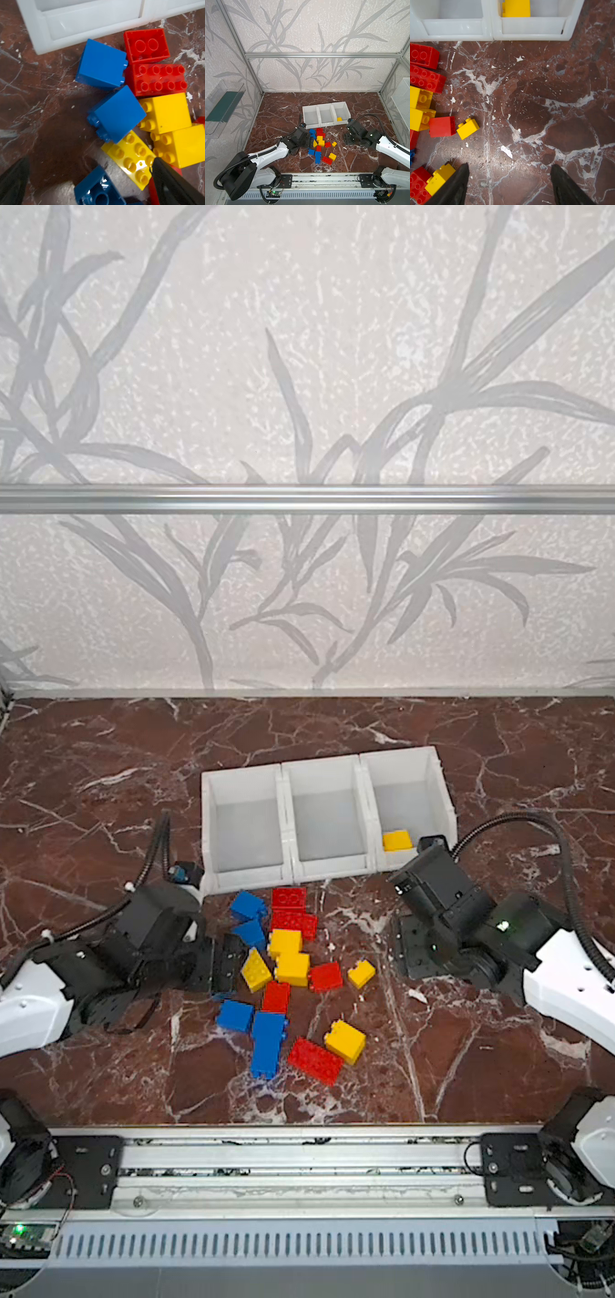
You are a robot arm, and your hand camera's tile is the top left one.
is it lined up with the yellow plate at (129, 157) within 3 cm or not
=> nope
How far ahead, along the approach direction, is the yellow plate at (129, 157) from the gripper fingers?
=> About 2.5 cm, forward only.
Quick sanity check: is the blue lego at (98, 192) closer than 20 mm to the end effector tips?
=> nope
